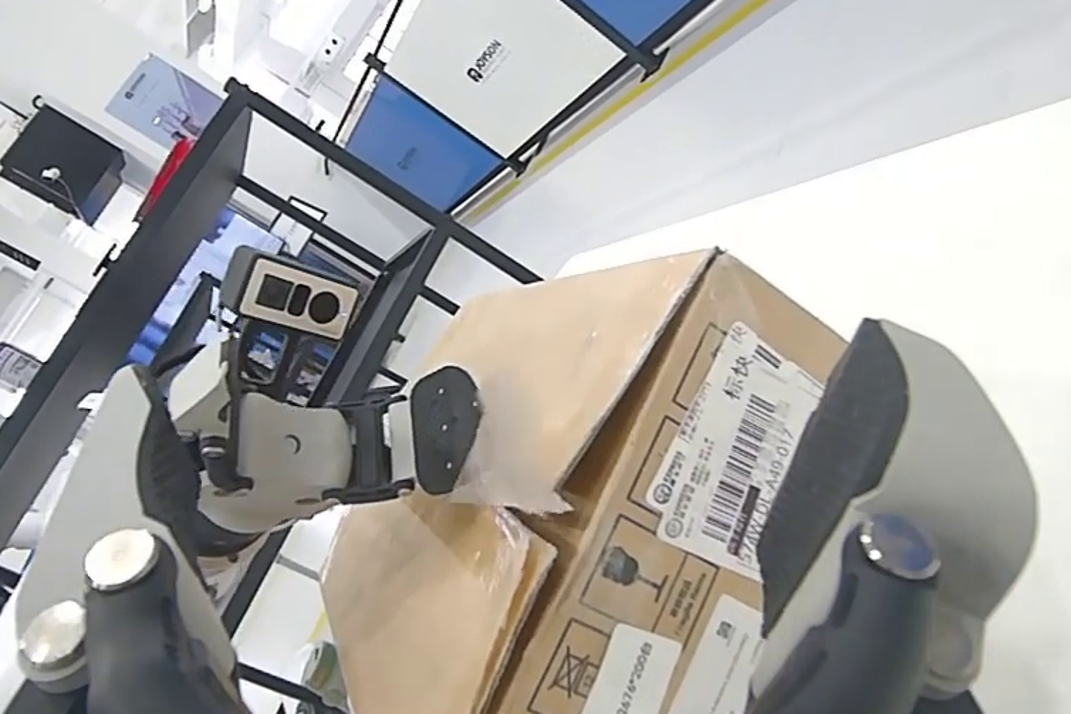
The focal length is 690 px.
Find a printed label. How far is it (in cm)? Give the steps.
Position in the image: (736, 457)
Endpoints: (693, 554), (783, 358)
Apparent size = sqrt((783 - 693)**2 + (554 - 358)**2) = 216 px
Real size ~ 8.1 cm
Distance = focal length * real size / apparent size = 690 * 8.1 / 216 = 25.9 cm
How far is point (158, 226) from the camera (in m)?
0.870
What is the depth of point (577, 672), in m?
0.231
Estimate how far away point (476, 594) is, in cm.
25.3
